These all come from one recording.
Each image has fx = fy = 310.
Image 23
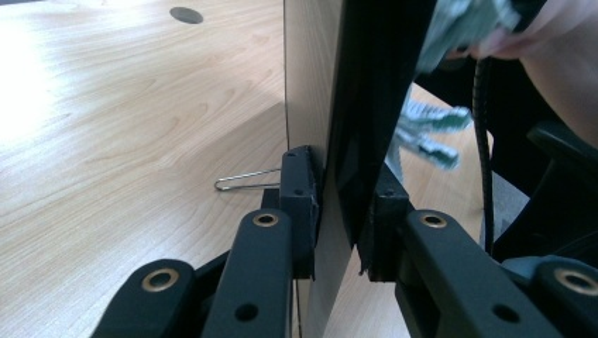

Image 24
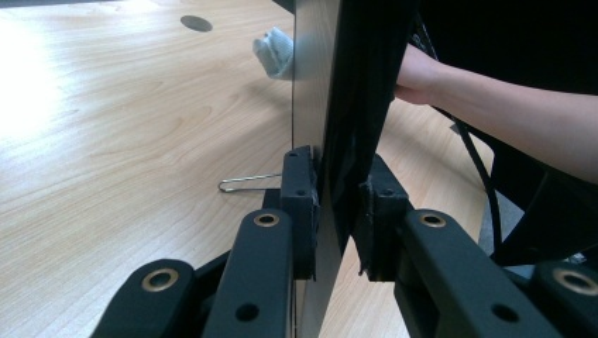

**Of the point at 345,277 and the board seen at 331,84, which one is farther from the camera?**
point at 345,277

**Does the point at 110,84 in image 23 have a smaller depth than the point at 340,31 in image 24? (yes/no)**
no

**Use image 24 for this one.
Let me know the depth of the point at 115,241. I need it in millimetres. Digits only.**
228

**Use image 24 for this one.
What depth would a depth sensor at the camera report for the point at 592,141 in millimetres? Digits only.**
331

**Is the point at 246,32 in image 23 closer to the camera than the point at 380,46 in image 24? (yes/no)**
no

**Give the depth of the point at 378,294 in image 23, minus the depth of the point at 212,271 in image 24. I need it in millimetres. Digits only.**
203

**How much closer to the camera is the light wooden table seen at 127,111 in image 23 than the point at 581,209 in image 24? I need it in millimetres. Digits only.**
60

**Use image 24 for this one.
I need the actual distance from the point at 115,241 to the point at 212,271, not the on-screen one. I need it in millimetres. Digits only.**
199

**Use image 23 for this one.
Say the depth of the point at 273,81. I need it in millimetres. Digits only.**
434

